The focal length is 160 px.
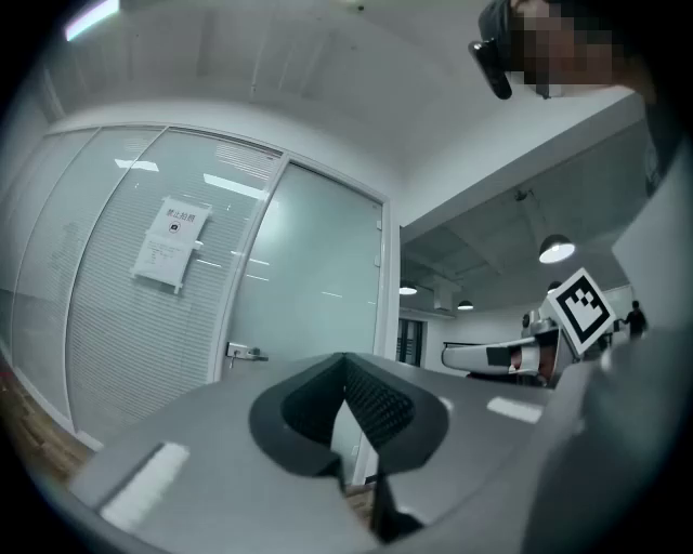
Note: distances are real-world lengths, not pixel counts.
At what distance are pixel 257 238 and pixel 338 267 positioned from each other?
1.604ft

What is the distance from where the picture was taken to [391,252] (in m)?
1.141

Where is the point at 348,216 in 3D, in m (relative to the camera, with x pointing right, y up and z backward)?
(0.013, 0.414, -1.103)

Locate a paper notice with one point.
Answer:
(171, 243)

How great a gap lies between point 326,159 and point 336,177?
0.192 metres

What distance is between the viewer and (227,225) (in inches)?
28.35

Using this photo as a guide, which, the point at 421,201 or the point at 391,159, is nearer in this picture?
the point at 421,201

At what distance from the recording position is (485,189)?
30.76 inches

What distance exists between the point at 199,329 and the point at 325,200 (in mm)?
1033

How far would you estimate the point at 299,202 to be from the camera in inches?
37.76

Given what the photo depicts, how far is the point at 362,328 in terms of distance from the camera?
0.958m

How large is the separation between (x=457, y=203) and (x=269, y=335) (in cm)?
140.5

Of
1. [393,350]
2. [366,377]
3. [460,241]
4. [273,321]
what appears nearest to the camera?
[366,377]

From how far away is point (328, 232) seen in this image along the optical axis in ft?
3.302

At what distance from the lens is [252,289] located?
0.742 m

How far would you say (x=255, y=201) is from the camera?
0.812 m

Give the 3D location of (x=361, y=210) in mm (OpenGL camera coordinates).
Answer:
(112, 493, -1173)

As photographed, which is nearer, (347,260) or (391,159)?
(347,260)
